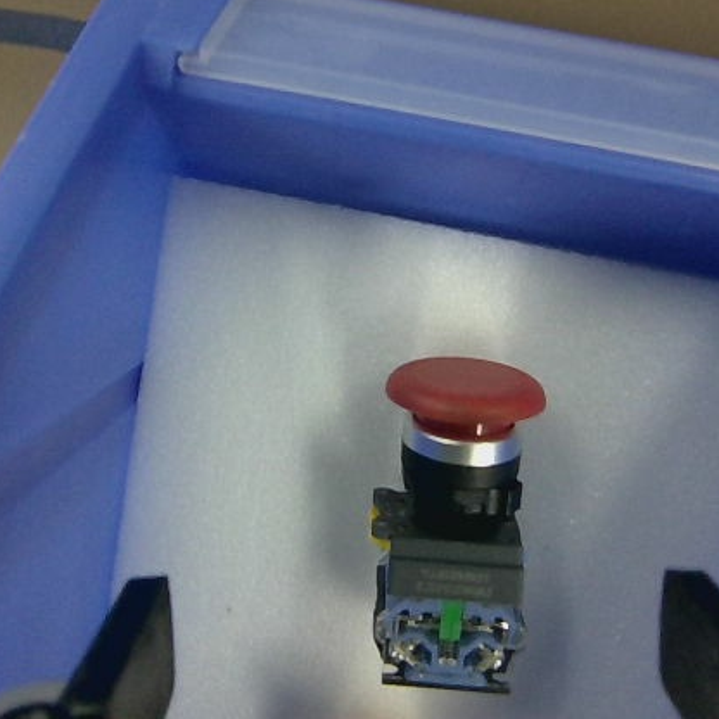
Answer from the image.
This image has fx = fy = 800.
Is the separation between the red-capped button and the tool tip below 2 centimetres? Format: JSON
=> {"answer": false}
